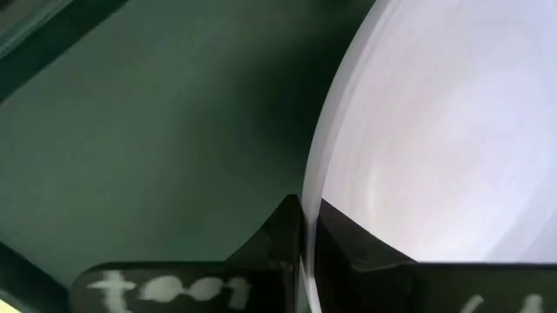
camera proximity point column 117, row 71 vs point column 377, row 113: point column 377, row 113
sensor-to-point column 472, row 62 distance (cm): 13.9
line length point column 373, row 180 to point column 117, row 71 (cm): 18.2
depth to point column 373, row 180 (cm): 14.1
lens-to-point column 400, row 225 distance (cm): 15.3
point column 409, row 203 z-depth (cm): 15.1
